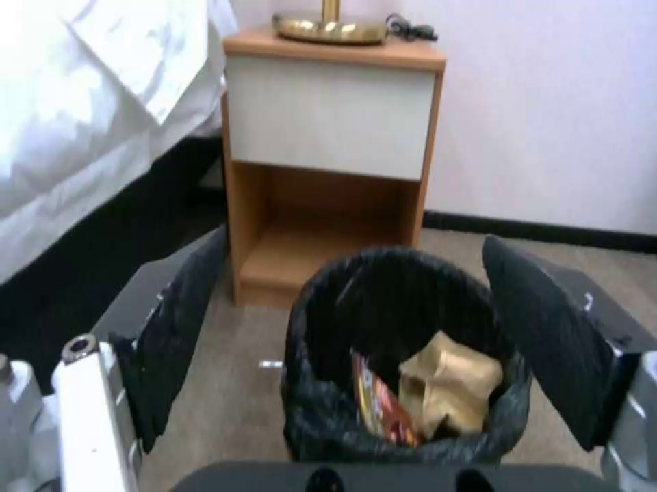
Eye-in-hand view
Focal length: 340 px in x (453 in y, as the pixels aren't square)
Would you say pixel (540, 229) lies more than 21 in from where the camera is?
Yes
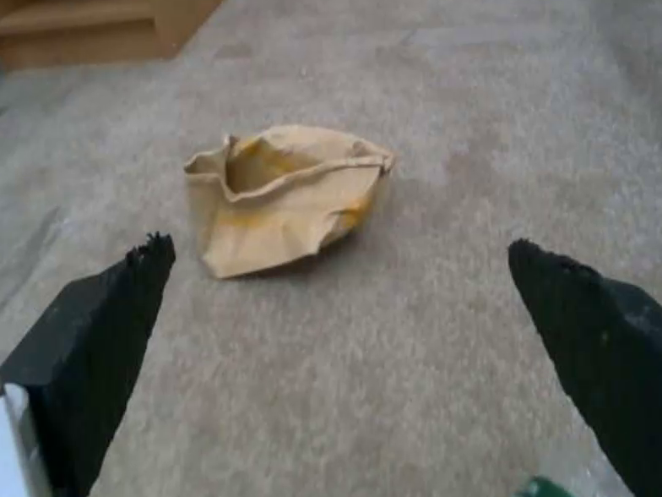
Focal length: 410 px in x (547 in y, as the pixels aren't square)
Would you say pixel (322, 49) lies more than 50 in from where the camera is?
No
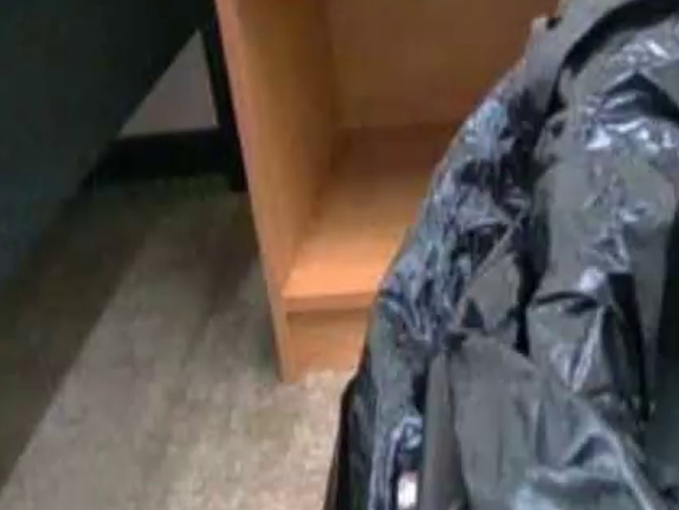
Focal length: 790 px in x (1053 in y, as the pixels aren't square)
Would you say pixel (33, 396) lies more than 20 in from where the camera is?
Yes
